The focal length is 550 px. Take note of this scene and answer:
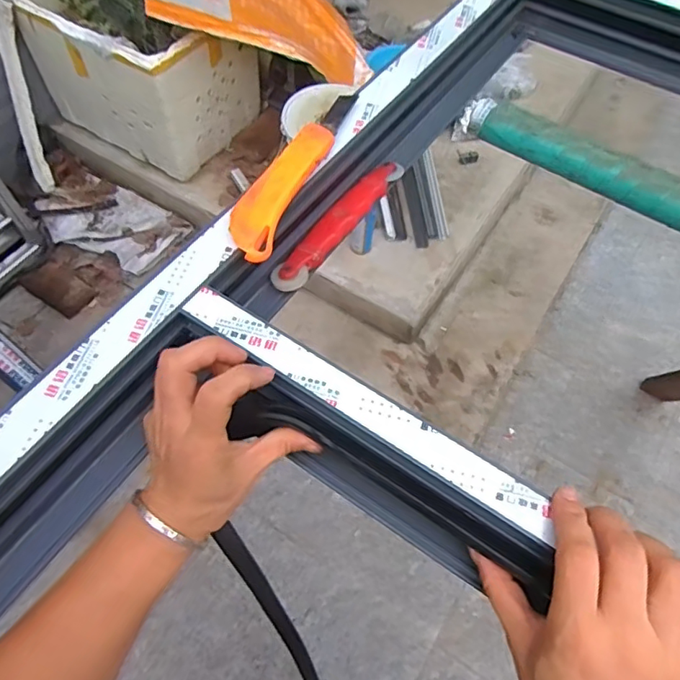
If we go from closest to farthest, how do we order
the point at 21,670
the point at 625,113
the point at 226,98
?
the point at 21,670 < the point at 226,98 < the point at 625,113

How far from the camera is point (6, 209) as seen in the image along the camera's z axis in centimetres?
168.6

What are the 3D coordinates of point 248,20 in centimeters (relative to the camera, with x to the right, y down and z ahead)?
(-26.9, -94.2, 161.3)

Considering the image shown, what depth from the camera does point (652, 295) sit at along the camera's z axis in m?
1.868

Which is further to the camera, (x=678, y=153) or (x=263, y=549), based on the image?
(x=678, y=153)

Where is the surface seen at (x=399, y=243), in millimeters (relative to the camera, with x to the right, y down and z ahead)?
(188, -306, 1729)

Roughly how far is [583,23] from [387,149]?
0.382m

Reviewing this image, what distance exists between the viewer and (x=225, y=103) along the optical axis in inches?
70.35

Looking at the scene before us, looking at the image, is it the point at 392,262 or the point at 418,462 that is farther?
the point at 392,262

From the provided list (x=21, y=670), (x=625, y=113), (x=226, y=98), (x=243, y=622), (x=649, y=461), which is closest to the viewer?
(x=21, y=670)

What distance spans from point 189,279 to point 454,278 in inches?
59.90

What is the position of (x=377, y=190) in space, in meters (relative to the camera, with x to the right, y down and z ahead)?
(0.037, -0.147, 0.538)

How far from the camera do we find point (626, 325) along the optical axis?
1803 mm

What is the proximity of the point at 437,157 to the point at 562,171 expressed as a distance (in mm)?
1408

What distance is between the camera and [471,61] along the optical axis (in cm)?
66.2

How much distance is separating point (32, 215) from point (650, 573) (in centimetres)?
195.9

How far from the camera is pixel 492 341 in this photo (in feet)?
5.642

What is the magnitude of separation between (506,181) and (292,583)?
1467 millimetres

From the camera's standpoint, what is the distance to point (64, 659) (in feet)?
1.124

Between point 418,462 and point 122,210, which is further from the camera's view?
point 122,210

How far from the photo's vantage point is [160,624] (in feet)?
4.303

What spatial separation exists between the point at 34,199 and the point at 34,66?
40.7 cm

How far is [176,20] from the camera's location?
1435 mm
